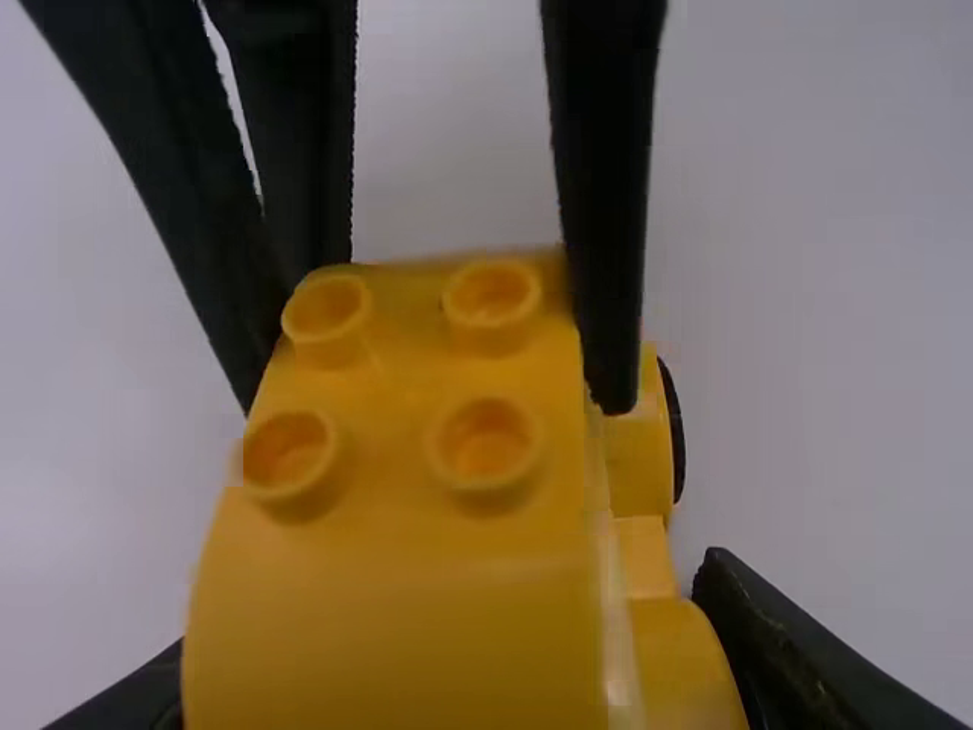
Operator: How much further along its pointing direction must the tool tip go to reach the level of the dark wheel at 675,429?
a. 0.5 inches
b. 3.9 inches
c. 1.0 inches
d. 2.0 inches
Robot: a.
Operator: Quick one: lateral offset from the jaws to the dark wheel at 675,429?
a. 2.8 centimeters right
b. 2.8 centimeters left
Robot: a.
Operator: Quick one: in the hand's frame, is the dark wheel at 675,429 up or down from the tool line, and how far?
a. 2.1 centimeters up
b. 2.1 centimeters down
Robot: a.
